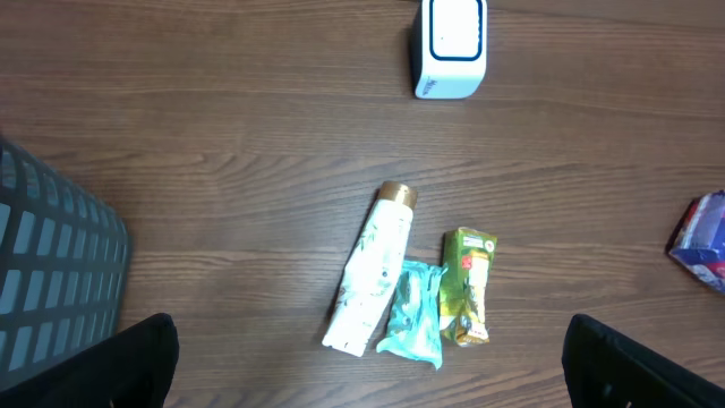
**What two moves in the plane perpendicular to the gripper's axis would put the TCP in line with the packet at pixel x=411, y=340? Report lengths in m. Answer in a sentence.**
Aligning the claw with the packet at pixel x=411, y=340 in the gripper frame takes 0.054 m right and 0.256 m down.

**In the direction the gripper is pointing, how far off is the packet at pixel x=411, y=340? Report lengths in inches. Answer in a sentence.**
The approach-axis offset between the TCP and the packet at pixel x=411, y=340 is 9.5 in.

